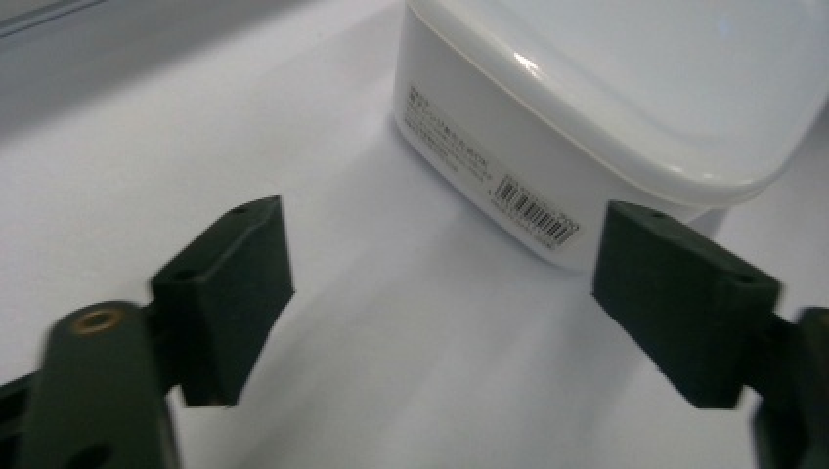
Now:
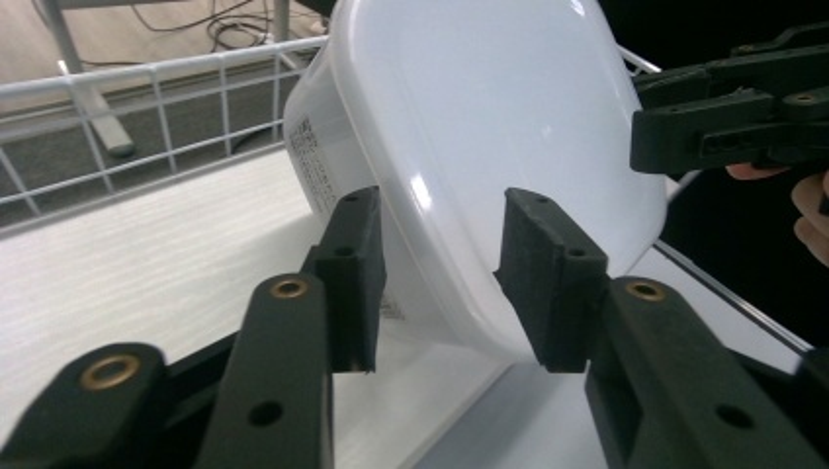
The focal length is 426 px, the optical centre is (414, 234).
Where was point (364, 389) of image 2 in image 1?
out of view
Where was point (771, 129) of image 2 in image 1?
moved
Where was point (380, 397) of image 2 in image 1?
out of view
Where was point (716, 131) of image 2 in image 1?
moved
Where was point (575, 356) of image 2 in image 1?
on the gripper
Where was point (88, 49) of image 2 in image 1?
out of view
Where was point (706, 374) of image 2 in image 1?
on the gripper
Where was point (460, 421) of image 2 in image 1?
out of view
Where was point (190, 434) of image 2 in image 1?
on the gripper
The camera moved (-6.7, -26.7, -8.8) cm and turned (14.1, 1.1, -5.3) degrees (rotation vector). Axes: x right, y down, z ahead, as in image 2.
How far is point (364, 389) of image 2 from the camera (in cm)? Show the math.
Match in image 1: out of view, so can't triangulate
Depth ≈ 33.3 cm
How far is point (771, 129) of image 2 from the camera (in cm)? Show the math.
Match in image 1: it moved, so can't triangulate
Depth ≈ 13.7 cm
